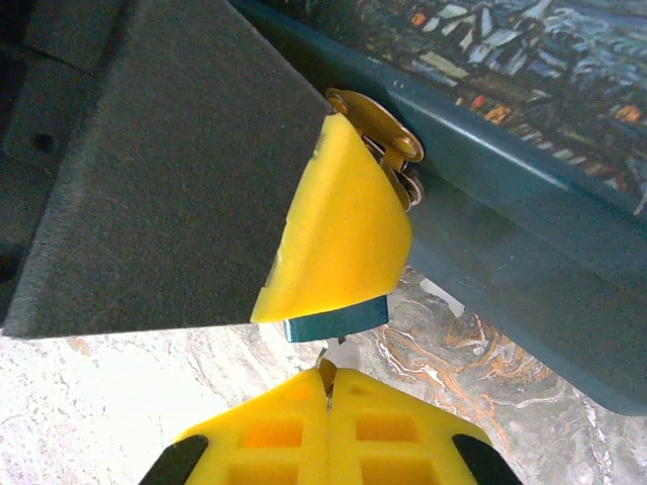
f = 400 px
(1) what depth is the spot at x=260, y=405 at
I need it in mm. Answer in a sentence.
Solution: The spot at x=260, y=405 lies at roughly 74 mm from the camera.
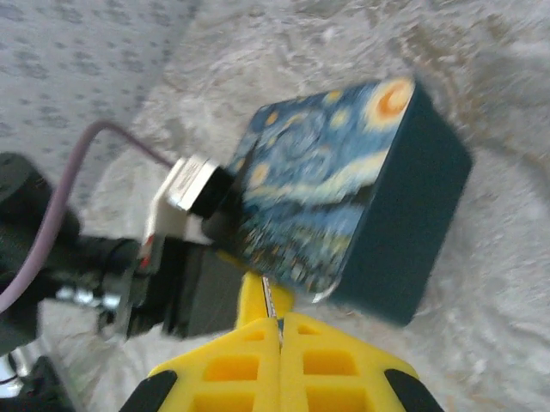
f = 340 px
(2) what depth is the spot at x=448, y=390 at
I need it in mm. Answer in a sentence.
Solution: The spot at x=448, y=390 lies at roughly 210 mm from the camera.
